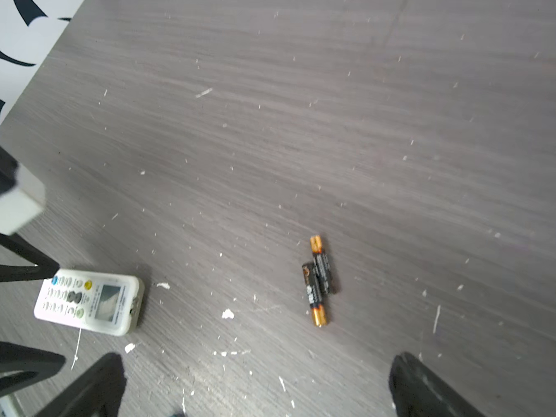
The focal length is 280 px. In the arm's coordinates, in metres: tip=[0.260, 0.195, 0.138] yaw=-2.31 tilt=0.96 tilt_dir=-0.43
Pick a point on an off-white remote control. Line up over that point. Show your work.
Off-white remote control: pixel (87, 300)
Spot straight below the gripper: (325, 353)
Gap right in the image ≈ -0.220 m
Gap up in the image ≈ 0.043 m
Image right, in the arm's axes = (cos(yaw), sin(yaw)) = (cos(-2.31), sin(-2.31)) = (-0.674, -0.739)
Image up, in the arm's axes = (-sin(yaw), cos(yaw)) = (0.739, -0.674)
Move = gap right × image right + gap up × image up = -0.220 × (-0.674, -0.739) + 0.043 × (0.739, -0.674) = (0.180, 0.134) m
New position = tip + move = (0.260, 0.195) + (0.180, 0.134) = (0.440, 0.329) m
Length of the move = √(0.180² + 0.134²) = 0.224 m
Lined up before moving (within 0.02 m)? 0.224 ≥ 0.02, so no
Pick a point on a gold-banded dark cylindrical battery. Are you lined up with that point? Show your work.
Gold-banded dark cylindrical battery: pixel (319, 255)
Spot straight below the gripper: (325, 353)
Gap right in the image ≈ 0.005 m, after correcting for the viewing angle (in raw pixels, the point is left of the landing spot)
Gap up in the image ≈ 0.064 m
Image right, in the arm's axes = (cos(yaw), sin(yaw)) = (cos(-2.31), sin(-2.31)) = (-0.674, -0.739)
Image up, in the arm's axes = (-sin(yaw), cos(yaw)) = (0.739, -0.674)
Move = gap right × image right + gap up × image up = 0.005 × (-0.674, -0.739) + 0.064 × (0.739, -0.674) = (0.044, -0.047) m
New position = tip + move = (0.260, 0.195) + (0.044, -0.047) = (0.304, 0.148) m
Length of the move = √(0.044² + (-0.047)²) = 0.064 m
Lined up (within 0.02 m)? 0.064 ≥ 0.02, so no
